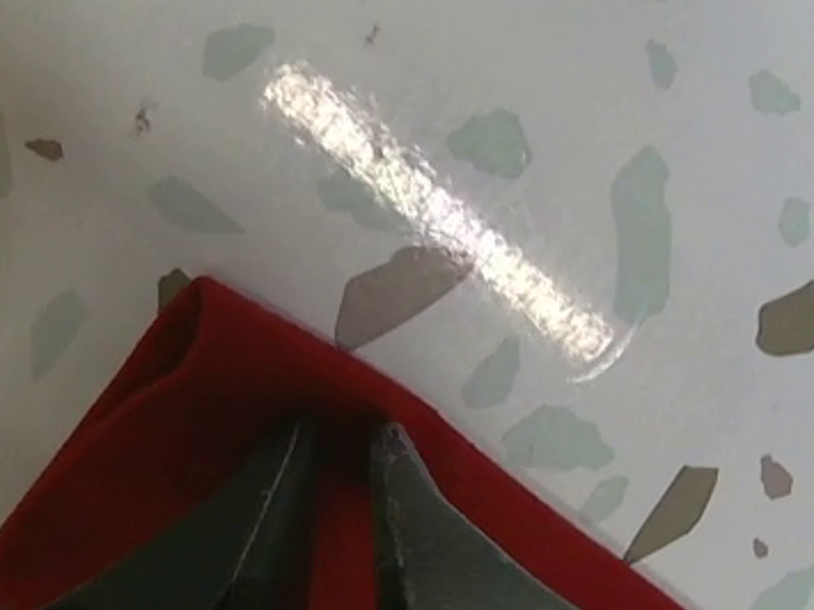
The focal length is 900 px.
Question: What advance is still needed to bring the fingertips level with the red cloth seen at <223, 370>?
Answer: 0.5 cm

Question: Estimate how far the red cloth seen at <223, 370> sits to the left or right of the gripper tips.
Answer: 1.8 cm left

